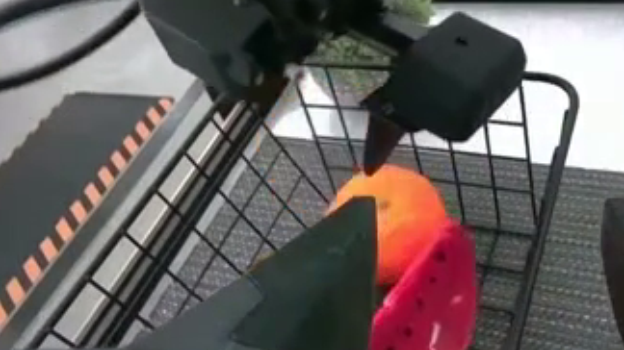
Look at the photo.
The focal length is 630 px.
Prompt: distance from camera to the point at (x=49, y=41)?
Response: about 269.8 centimetres

Prompt: Kindly provide the distance between the point at (x=434, y=52) and the point at (x=480, y=335).
Response: about 19.9 centimetres

Prompt: Camera distance of the point at (x=451, y=77)?
Response: about 23.1 centimetres

